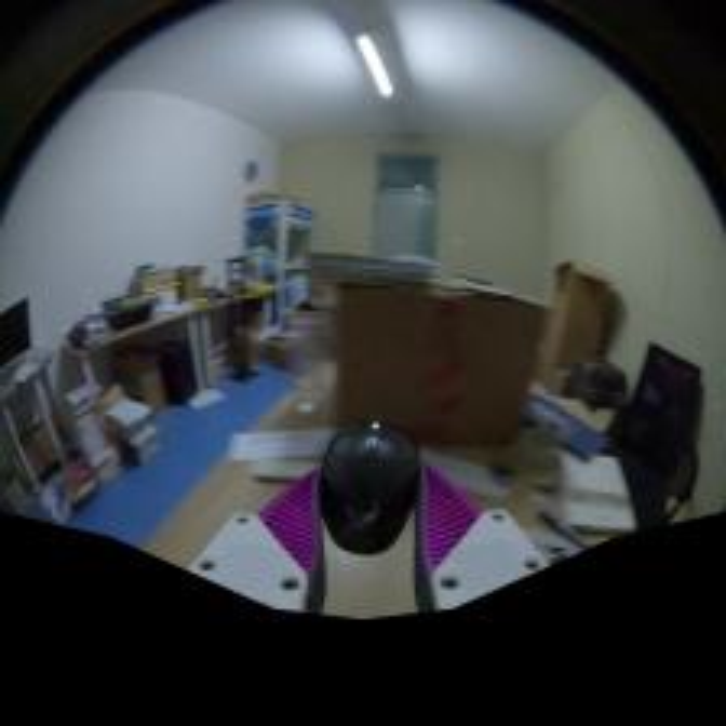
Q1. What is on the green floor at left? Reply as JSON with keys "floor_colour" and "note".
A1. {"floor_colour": "blue", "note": "The floor at left is blue, not green; stacks of books or papers and boxes sit on it."}

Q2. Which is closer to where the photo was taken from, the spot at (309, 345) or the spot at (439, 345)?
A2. the spot at (439, 345)

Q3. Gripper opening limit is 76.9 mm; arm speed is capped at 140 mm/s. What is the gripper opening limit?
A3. The gripper opening limit is 76.9 mm.

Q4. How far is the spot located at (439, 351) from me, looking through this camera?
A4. 50.1 centimetres

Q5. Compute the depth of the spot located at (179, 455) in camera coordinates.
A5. 142.0 centimetres

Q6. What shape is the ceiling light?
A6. A long, thin strip

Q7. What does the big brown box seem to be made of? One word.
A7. Cardboard

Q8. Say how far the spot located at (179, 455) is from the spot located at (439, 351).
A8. 168.6 centimetres

